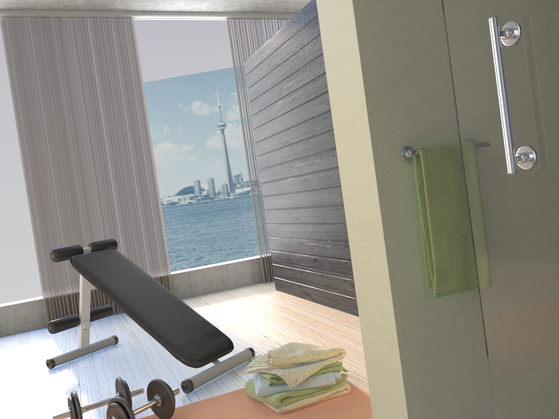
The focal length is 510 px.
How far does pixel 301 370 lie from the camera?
2.08 meters

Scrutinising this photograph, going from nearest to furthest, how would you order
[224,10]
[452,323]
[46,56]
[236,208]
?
[452,323]
[46,56]
[224,10]
[236,208]

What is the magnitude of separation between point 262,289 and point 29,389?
2.37 metres

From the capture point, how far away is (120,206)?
15.4 ft

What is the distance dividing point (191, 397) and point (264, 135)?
2.62 m

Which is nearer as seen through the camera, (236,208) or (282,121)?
(282,121)

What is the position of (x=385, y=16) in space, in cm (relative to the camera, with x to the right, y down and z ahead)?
(30, -55, 144)

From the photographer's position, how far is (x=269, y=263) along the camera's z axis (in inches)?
209

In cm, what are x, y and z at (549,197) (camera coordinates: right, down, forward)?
(51, -2, 94)

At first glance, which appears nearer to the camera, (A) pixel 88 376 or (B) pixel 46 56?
(A) pixel 88 376

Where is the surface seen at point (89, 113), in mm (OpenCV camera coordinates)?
(-1724, -877, 4615)

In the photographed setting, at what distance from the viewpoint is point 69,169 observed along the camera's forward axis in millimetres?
4532

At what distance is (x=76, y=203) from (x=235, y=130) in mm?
30254

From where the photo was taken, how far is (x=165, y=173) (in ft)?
115

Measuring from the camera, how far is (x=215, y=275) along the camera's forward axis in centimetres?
509

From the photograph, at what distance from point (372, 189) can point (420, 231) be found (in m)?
0.19

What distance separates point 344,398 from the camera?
83.3 inches

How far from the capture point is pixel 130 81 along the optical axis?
4739 mm

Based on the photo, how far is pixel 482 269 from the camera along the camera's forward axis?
1128 mm

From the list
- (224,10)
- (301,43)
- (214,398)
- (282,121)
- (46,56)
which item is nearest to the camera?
(214,398)

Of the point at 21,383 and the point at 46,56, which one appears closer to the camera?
the point at 21,383

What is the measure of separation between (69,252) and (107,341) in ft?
2.48

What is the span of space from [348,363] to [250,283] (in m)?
2.77
